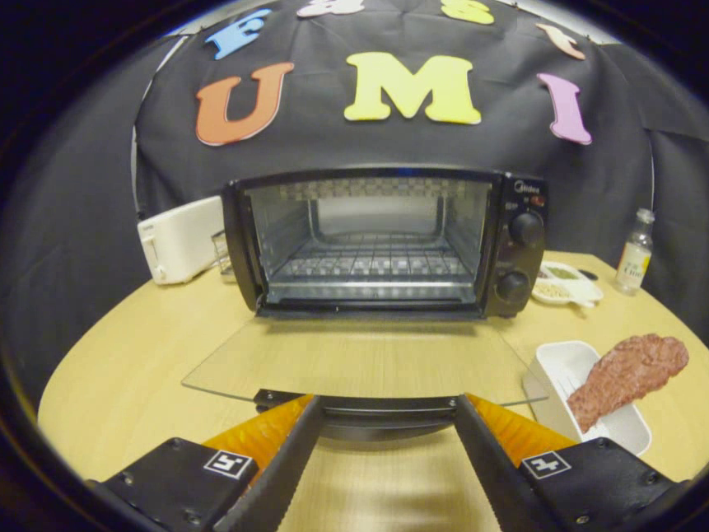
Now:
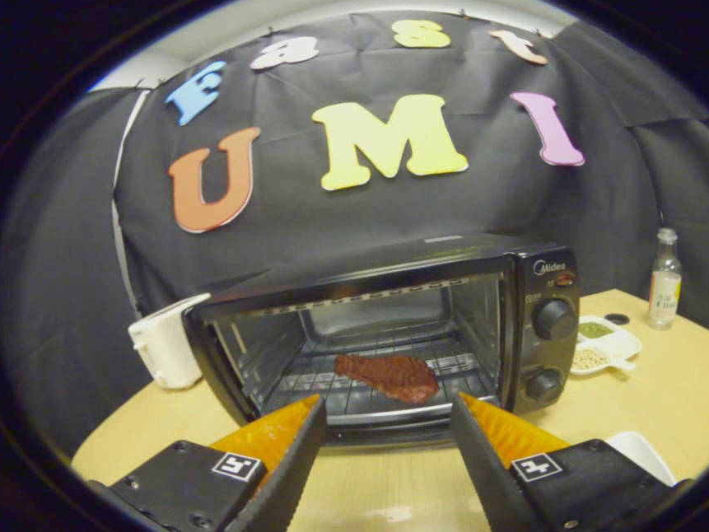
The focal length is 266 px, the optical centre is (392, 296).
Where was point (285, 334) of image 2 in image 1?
[299, 221]
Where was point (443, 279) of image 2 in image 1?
[443, 178]
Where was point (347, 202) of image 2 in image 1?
[364, 131]
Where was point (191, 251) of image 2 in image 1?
[206, 161]
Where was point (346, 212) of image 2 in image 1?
[361, 140]
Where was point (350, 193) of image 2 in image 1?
[368, 125]
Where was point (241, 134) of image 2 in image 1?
[276, 67]
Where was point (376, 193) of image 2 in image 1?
[392, 128]
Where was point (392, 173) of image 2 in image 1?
[410, 114]
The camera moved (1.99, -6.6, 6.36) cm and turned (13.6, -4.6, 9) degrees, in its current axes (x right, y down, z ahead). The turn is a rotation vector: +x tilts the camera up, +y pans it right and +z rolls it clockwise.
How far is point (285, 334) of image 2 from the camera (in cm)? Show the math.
Match in image 1: (299, 221)
Lens distortion: too large to triangulate
Depth ≈ 34.0 cm
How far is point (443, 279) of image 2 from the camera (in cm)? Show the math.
Match in image 1: (443, 178)
Lens distortion: too large to triangulate
Depth ≈ 17.8 cm
